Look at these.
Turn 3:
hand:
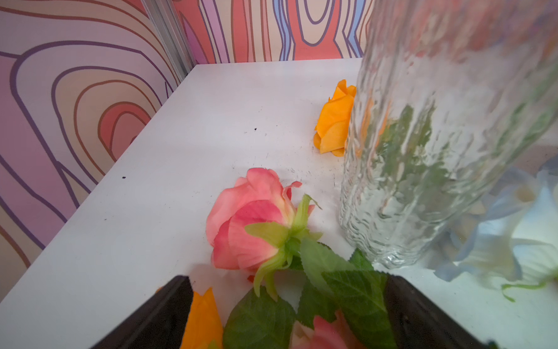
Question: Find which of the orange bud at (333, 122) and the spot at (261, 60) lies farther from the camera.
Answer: spot at (261, 60)

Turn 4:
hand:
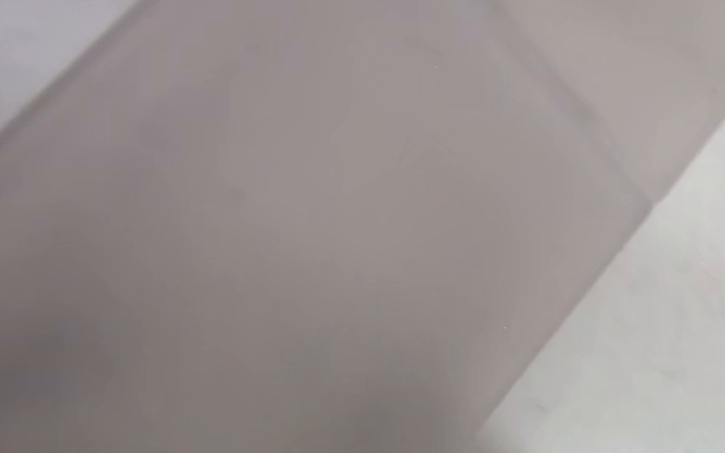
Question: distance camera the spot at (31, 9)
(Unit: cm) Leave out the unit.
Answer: 10.1

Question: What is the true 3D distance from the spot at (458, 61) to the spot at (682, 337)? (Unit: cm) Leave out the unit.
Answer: 6.8

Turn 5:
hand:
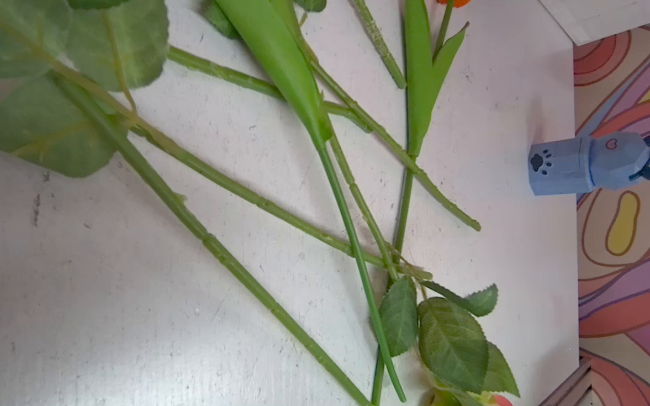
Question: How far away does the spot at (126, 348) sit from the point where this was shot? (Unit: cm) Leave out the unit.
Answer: 12.9

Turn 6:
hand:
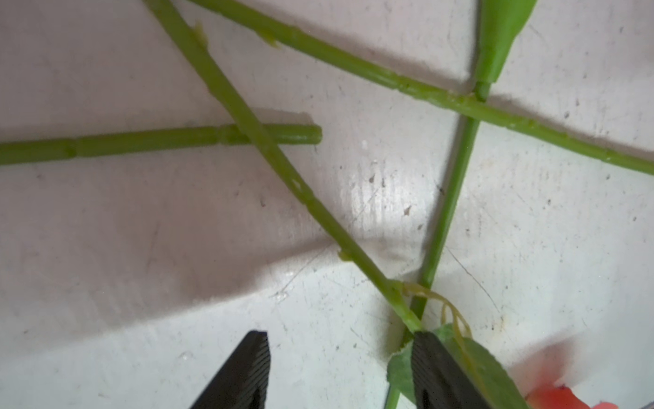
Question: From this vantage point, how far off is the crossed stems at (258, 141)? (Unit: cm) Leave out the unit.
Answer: 8.8

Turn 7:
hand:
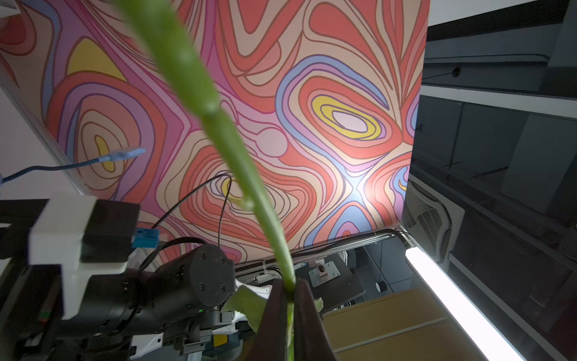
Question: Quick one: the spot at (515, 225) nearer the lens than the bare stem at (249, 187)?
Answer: No.

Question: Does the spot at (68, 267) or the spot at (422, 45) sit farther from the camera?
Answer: spot at (422, 45)

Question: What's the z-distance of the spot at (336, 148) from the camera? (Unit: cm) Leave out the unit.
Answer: 61.1

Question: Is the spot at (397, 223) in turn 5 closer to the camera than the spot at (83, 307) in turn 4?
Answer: No.

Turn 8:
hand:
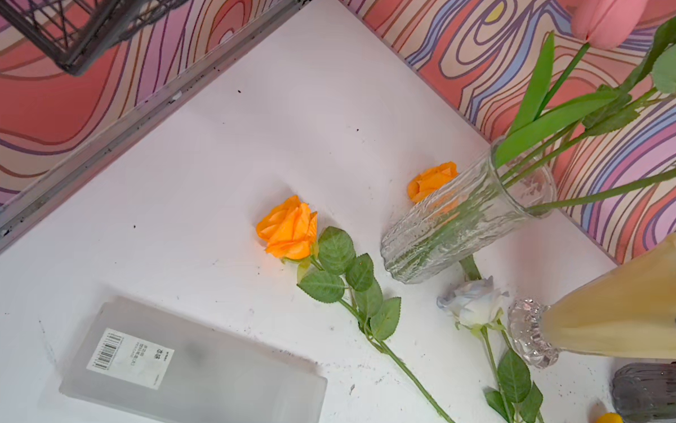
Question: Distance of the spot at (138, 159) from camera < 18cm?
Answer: No.

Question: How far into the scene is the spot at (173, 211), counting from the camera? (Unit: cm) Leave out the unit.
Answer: 39.2

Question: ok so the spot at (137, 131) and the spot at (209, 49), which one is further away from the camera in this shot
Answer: spot at (209, 49)

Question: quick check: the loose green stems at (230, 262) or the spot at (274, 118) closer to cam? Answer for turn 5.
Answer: loose green stems at (230, 262)

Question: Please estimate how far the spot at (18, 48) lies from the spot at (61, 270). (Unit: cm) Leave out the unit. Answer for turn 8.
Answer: 16.4

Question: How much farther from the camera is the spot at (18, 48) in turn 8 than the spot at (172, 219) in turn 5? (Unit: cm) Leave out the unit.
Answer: 15.2

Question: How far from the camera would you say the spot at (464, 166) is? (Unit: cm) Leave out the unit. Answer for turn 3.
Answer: 7.7

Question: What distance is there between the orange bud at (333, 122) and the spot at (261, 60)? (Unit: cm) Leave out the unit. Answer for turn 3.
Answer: 28.4

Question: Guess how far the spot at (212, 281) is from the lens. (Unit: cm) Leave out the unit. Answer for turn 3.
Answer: 16.9

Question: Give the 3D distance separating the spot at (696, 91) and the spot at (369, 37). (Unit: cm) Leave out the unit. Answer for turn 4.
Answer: 6.6

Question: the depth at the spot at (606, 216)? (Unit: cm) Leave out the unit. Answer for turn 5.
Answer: 68.8

